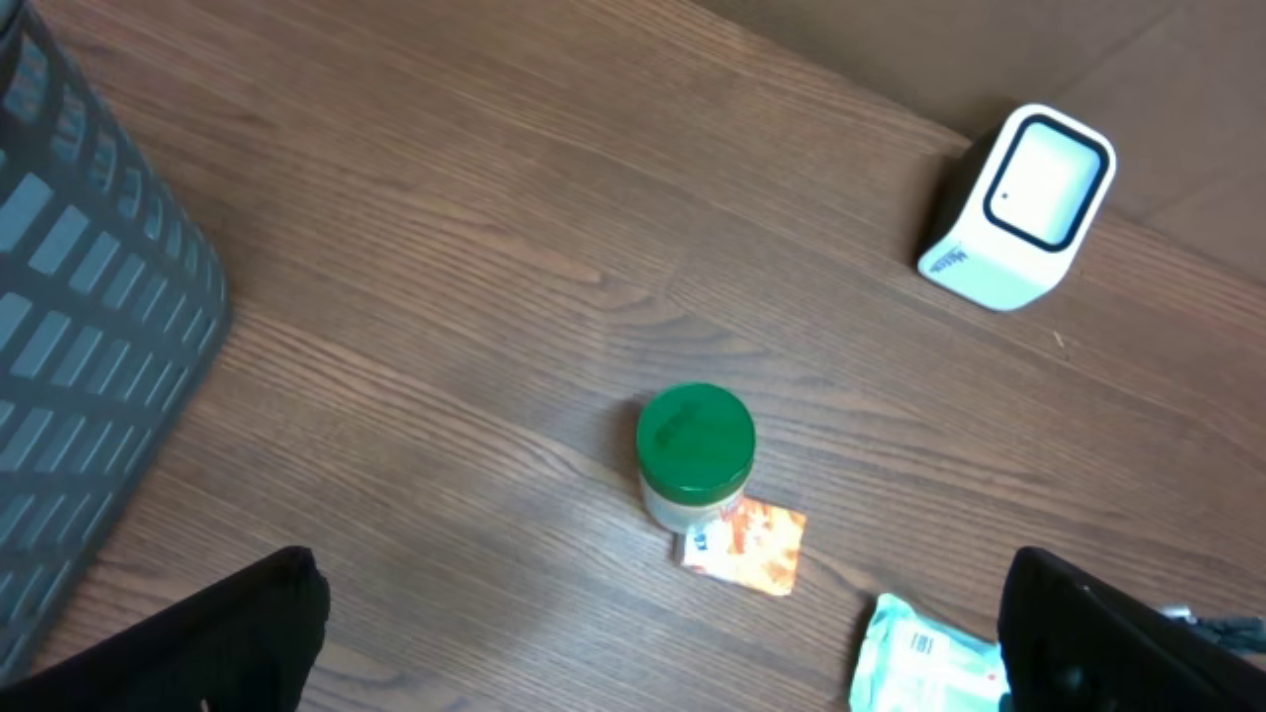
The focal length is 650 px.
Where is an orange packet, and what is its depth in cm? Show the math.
Position in the image: (740, 550)
Opposite edges: (692, 528), (797, 556)
Apparent span = √((797 − 692)² + (556 − 528)²) = 109 px
Real span ≈ 7.0 cm
Depth = focal length × real span / apparent span = 650 × 7.0 / 109 = 41.7 cm
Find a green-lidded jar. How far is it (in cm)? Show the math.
Position in the image: (697, 426)
Opposite edges: (696, 384), (696, 523)
Apparent span = 523 − 384 = 139 px
Real span ≈ 7.9 cm
Depth = focal length × real span / apparent span = 650 × 7.9 / 139 = 36.9 cm
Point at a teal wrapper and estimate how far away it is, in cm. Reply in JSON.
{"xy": [930, 671], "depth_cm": 43.1}
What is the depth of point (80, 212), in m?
0.230
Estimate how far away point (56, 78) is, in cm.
20.9
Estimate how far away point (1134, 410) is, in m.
0.511
